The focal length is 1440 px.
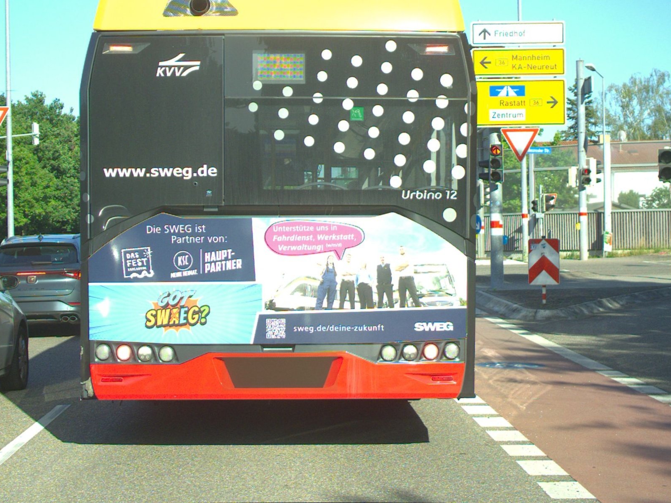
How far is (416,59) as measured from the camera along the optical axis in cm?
907

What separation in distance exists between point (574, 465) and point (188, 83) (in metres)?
3.45

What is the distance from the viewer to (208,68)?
356 inches

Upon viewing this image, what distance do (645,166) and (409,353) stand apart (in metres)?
58.2

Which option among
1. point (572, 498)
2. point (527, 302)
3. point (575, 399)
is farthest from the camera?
point (527, 302)

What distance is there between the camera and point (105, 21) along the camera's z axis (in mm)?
9056

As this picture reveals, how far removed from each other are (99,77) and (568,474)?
379 centimetres

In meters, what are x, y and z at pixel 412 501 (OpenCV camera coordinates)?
(0.43, 1.38, 7.97)

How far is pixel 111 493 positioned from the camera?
26.7 feet

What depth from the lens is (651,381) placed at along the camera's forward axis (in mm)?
14203

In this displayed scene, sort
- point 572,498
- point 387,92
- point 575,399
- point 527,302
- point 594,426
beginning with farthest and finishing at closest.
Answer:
1. point 527,302
2. point 575,399
3. point 594,426
4. point 387,92
5. point 572,498

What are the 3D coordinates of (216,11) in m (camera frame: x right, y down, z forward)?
(-0.80, -1.61, 9.69)

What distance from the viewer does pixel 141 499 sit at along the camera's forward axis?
810 cm

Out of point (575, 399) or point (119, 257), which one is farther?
point (575, 399)

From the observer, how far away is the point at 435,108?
9.12 metres

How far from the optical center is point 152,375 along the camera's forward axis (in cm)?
906

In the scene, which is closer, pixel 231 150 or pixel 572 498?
pixel 572 498

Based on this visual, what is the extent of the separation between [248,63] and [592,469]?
3328 mm

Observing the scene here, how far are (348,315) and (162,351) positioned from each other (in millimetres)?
1194

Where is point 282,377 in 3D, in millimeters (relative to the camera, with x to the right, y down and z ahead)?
(-343, 798, 9187)

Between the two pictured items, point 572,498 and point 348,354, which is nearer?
point 572,498

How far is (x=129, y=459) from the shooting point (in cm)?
932

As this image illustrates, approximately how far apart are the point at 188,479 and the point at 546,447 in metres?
2.68
